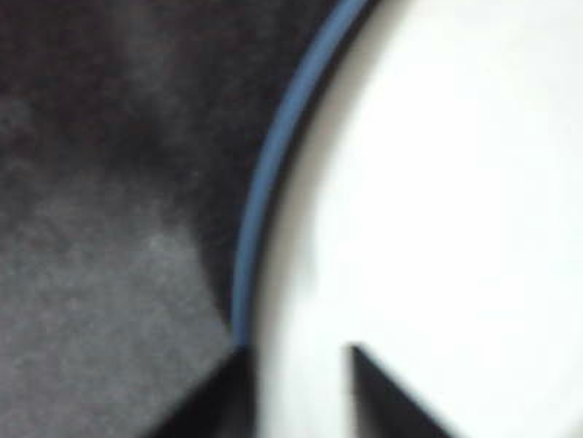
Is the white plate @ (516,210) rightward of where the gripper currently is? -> yes
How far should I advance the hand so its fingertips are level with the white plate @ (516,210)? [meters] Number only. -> 0.051
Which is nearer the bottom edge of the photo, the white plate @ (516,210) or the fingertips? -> the fingertips
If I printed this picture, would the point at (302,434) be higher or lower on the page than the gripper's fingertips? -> lower
